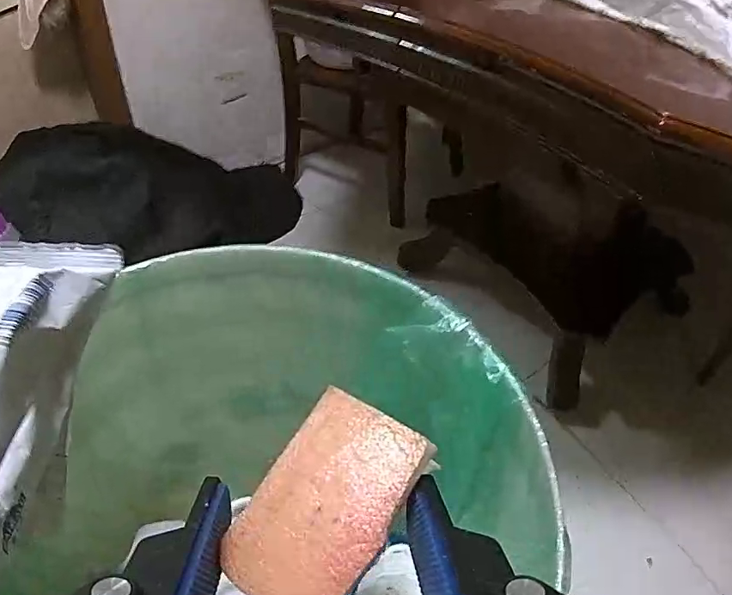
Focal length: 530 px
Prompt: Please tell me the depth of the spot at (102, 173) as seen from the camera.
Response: ~1213 mm

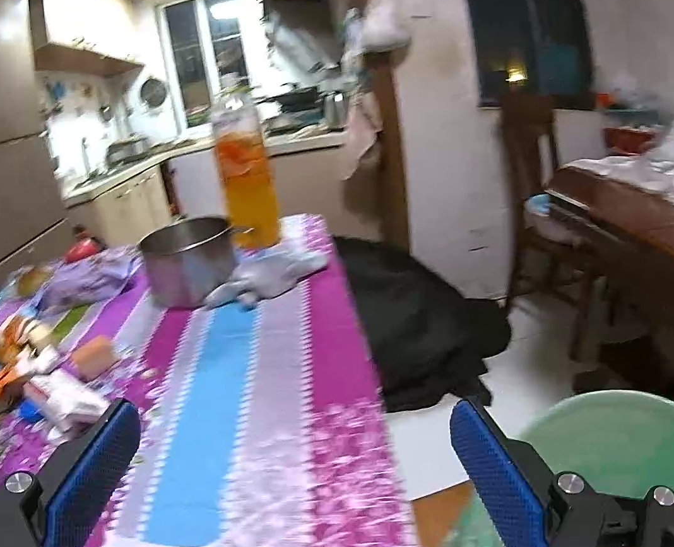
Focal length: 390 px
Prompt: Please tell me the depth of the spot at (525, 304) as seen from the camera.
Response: ~1670 mm

